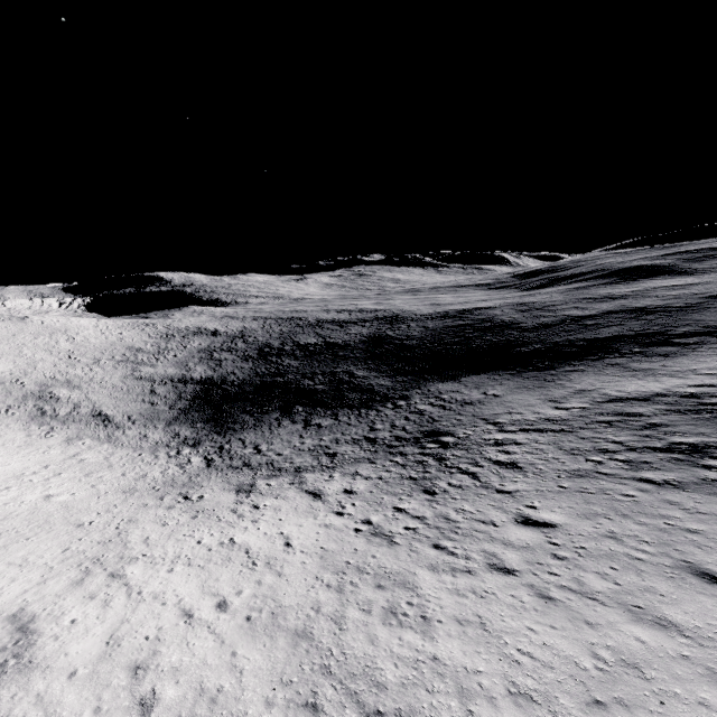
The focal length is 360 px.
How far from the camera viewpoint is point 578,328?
1843 inches

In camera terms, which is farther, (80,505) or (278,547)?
(80,505)

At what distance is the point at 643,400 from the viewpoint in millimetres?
23656

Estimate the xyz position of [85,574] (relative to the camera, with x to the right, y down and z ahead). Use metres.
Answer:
(-10.95, 8.66, 14.39)

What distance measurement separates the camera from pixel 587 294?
2835 inches

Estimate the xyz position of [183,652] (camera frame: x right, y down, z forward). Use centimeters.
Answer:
(-455, 763, 930)

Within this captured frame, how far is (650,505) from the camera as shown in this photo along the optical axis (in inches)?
509

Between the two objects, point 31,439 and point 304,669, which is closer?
point 304,669

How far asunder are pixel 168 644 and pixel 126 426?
4239cm

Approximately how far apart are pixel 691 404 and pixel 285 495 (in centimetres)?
2479

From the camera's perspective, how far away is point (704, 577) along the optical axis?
365 inches

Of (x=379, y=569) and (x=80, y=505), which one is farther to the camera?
(x=80, y=505)

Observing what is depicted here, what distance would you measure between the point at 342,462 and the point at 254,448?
12089 mm

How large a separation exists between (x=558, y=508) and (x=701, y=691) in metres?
7.61

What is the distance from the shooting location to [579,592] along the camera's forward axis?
31.4 ft

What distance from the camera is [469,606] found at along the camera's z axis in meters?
9.70

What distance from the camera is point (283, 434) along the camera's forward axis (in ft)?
120

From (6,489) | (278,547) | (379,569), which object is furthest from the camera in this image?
(6,489)

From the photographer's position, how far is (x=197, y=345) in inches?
2923

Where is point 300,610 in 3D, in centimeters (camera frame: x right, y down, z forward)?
(-171, 745, 1062)

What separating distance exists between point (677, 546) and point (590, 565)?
269cm

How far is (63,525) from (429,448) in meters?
22.5

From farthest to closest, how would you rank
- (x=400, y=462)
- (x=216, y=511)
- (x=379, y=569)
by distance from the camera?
(x=400, y=462)
(x=216, y=511)
(x=379, y=569)
